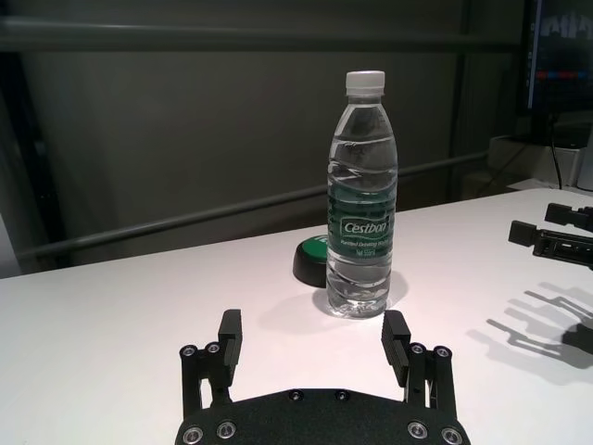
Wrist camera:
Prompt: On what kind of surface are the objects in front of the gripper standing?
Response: They are standing on a smooth white tabletop.

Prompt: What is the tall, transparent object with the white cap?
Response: A plastic water bottle

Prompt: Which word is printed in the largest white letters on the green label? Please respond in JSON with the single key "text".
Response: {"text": "Cestbon"}

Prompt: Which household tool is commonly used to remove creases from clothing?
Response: An iron

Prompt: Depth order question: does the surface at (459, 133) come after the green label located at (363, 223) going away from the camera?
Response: yes

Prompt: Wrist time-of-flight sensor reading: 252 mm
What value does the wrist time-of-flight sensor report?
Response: The wrist time-of-flight sensor reports 252 mm.

